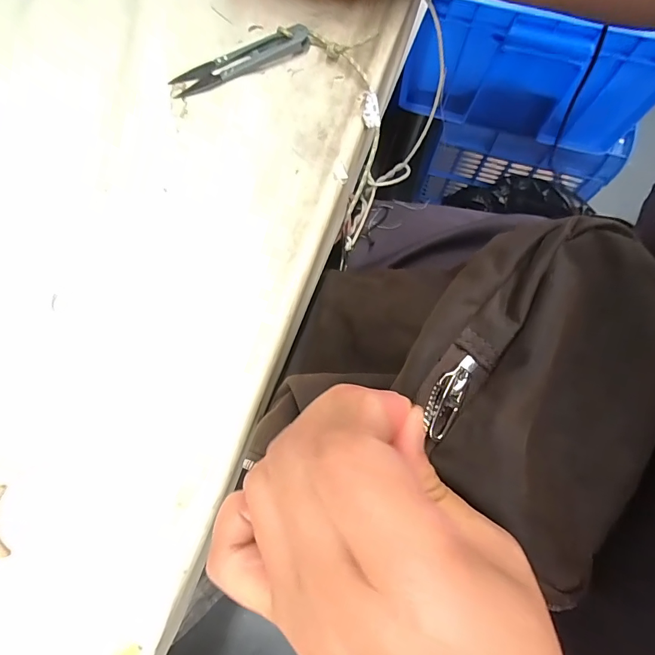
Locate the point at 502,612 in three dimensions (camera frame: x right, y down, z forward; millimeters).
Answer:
(44, 71, 102)

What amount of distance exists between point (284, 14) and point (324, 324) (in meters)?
0.241

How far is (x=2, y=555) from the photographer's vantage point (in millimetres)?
205

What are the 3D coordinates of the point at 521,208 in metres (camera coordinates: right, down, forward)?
(0.373, -0.228, 0.788)

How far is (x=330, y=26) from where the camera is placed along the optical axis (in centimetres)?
30.8

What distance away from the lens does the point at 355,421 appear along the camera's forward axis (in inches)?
4.21

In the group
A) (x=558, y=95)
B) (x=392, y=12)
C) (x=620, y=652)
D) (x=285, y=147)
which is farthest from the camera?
(x=558, y=95)

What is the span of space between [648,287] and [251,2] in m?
0.336

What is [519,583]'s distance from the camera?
4.49 inches

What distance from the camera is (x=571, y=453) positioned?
15.7cm

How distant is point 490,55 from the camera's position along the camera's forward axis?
1.826 feet

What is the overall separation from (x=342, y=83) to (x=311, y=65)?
2.9 centimetres

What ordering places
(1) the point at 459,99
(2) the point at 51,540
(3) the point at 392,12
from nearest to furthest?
(2) the point at 51,540 → (3) the point at 392,12 → (1) the point at 459,99

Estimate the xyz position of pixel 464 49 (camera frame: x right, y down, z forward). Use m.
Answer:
(0.187, -0.379, 0.558)

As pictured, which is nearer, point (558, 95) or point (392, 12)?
point (392, 12)

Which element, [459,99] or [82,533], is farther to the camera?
[459,99]

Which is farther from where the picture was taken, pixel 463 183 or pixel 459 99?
pixel 463 183

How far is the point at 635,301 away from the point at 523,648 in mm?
123

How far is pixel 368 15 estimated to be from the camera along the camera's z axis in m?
0.309

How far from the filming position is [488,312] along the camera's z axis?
0.161 meters

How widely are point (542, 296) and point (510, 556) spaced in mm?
92

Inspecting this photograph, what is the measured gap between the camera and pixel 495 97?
634 mm
